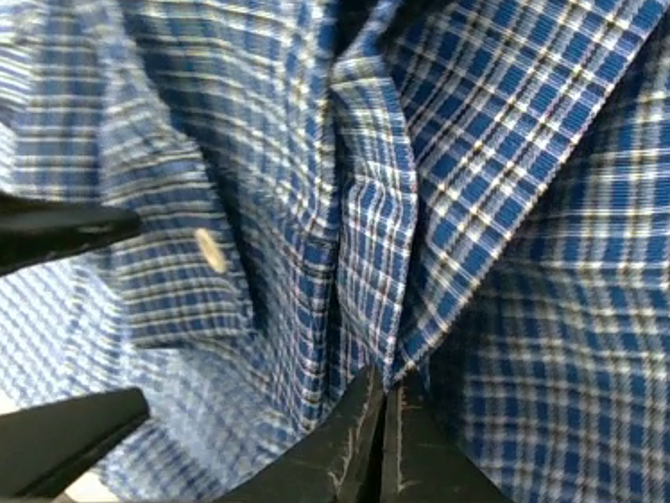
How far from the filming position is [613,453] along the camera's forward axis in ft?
0.418

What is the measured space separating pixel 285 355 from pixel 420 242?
0.193ft

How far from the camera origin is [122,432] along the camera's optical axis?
206mm

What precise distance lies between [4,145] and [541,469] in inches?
11.20

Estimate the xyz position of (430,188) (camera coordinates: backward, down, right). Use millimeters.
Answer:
(-125, -11, 17)

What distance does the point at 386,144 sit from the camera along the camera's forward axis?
0.122 m

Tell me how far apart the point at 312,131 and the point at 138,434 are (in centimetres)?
18.0

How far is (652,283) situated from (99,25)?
5.36 inches

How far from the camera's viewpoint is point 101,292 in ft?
0.967

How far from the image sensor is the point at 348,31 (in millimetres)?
132

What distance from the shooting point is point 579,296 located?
12.3cm

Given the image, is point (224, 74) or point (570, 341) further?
point (224, 74)

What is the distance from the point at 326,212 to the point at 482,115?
0.035 metres

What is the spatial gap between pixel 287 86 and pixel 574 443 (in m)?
0.089

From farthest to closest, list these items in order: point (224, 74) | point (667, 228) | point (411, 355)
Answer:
point (224, 74), point (411, 355), point (667, 228)

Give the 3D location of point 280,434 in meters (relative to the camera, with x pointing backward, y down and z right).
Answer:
(-0.198, 0.051, -0.015)

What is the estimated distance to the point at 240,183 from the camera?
6.55 inches

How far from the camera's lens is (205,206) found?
177mm

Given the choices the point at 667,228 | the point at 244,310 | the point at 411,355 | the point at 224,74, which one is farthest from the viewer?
the point at 244,310

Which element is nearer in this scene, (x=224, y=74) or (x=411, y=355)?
(x=411, y=355)

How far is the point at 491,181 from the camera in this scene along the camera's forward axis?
118 millimetres

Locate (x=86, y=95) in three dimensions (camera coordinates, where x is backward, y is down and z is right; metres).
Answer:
(-0.225, -0.047, -0.074)

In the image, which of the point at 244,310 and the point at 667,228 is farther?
the point at 244,310
